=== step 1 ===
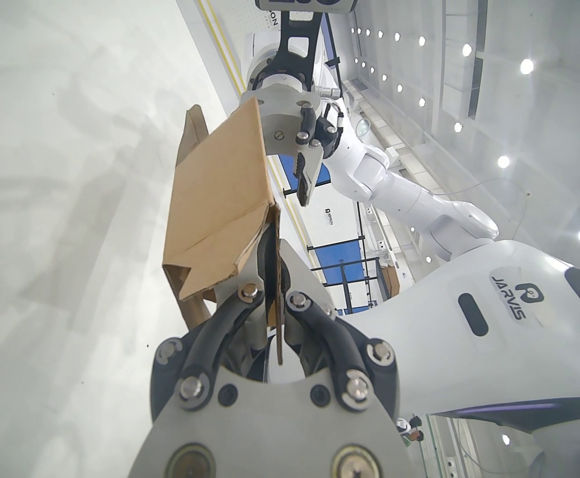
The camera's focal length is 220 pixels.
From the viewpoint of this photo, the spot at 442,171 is 15 feet away.
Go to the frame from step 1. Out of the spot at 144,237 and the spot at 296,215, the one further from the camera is the spot at 296,215.
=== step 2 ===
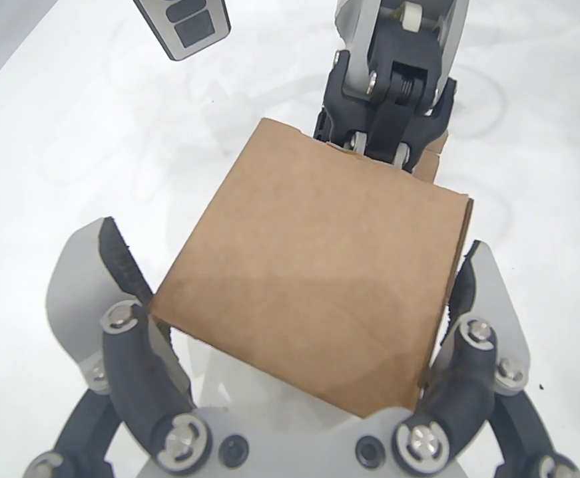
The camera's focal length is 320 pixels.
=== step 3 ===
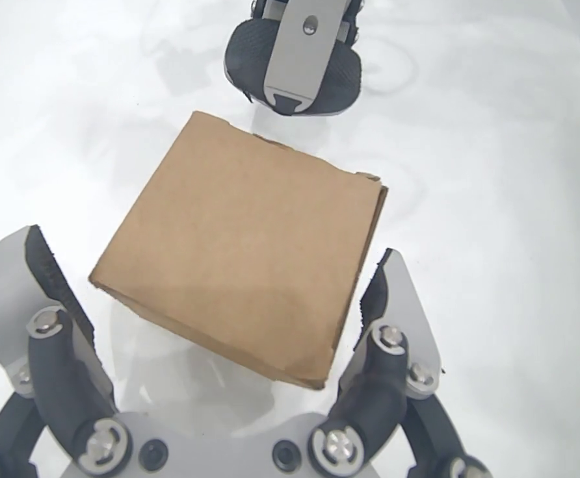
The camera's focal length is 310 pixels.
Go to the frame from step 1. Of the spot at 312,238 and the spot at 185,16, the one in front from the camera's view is the spot at 185,16.
